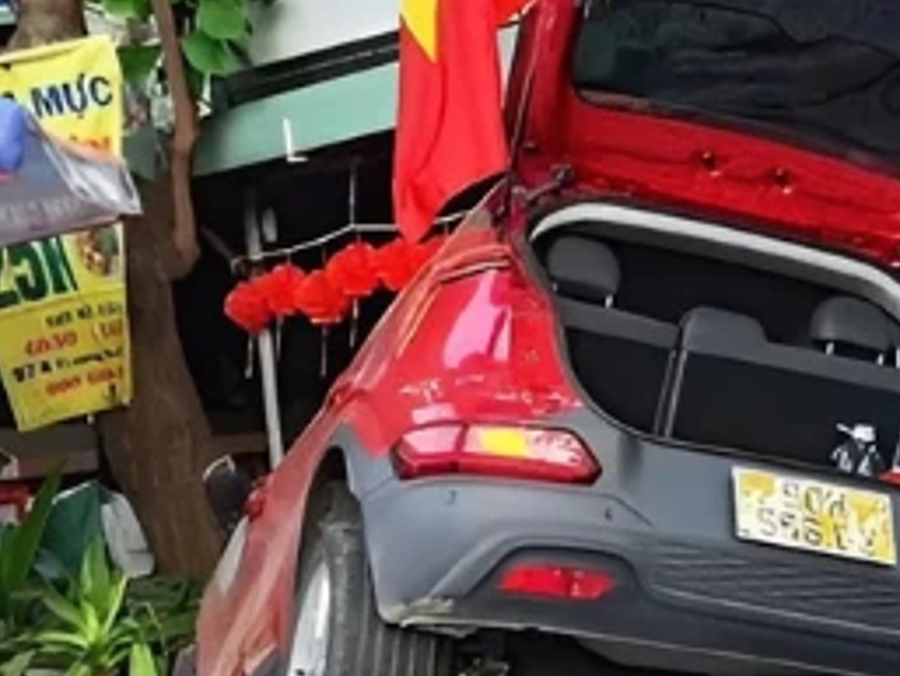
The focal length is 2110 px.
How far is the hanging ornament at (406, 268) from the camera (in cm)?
869.1
